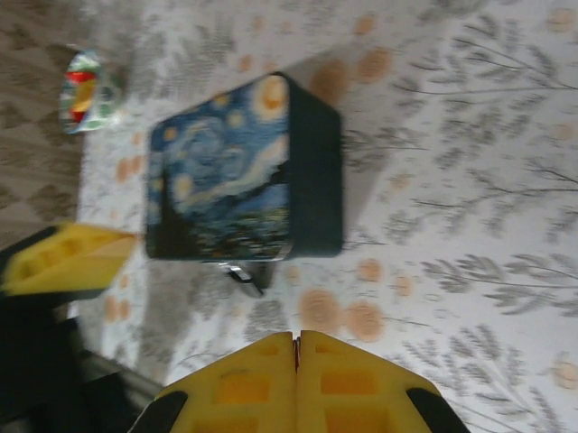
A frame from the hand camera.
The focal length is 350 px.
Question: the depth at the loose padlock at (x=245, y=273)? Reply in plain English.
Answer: It's roughly 11.9 inches from the lens.

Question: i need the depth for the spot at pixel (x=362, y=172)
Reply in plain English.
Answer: 10.9 inches from the camera.

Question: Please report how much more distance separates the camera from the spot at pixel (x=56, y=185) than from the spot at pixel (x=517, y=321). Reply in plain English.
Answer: by 17.6 inches

